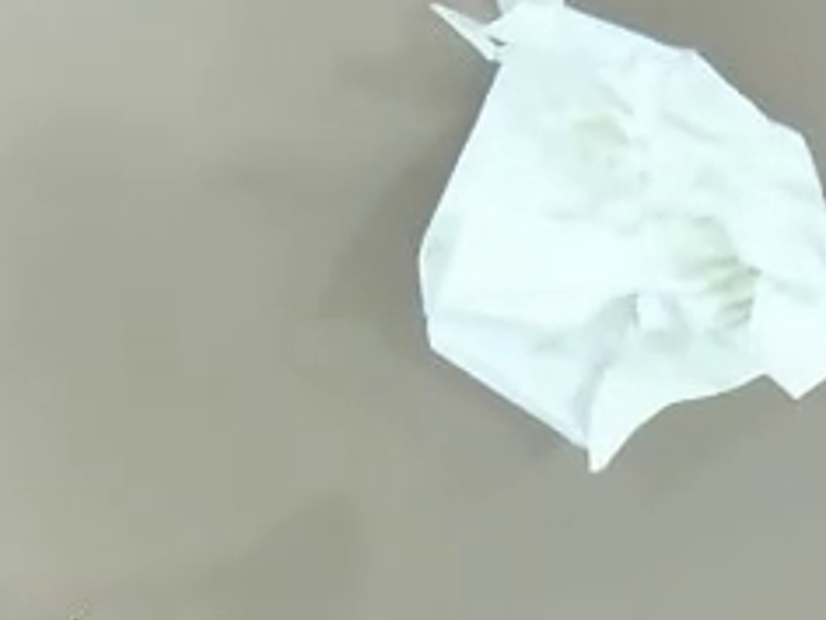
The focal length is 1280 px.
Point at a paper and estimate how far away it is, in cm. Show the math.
Location: (635, 250)
Opposite edges: (492, 388), (720, 78)
Size in pixels = √((720 - 492)² + (388 - 78)²) = 385 px
True size ≈ 7.0 cm
Depth = focal length × true size / size in pixels = 1280 × 7.0 / 385 = 23.3 cm
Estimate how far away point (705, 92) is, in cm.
21.3
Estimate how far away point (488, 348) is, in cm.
23.2
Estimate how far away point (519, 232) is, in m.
0.218
